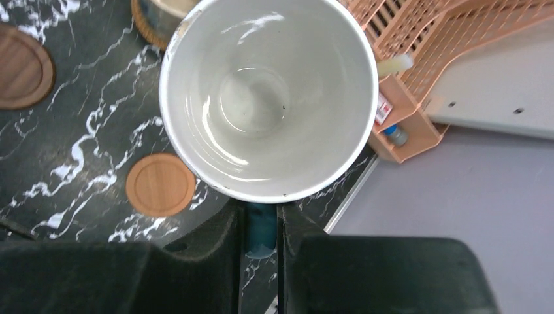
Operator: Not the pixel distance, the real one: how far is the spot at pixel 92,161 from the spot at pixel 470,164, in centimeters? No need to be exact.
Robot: 54 centimeters
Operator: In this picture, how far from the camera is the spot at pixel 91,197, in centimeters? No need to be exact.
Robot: 36 centimeters
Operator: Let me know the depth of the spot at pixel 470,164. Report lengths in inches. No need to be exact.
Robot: 17 inches
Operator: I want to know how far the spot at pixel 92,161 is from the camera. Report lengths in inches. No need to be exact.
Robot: 14 inches
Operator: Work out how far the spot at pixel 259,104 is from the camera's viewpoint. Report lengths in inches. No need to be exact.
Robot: 6 inches
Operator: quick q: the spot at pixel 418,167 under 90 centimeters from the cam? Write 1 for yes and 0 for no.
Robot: 1
